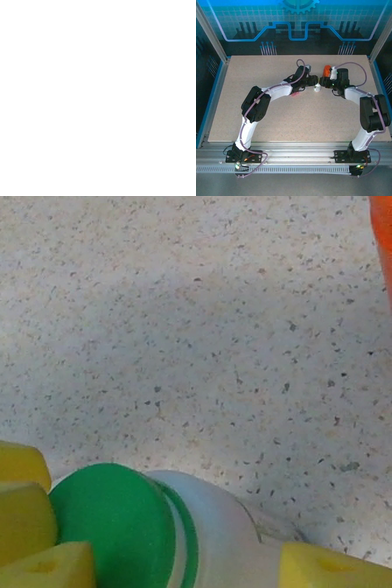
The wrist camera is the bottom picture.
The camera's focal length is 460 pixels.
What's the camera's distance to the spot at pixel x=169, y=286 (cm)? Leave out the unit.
27.6

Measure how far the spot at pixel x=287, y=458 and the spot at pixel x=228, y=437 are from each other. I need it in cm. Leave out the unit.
3.1

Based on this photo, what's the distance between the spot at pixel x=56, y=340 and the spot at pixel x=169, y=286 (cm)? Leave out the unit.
9.0

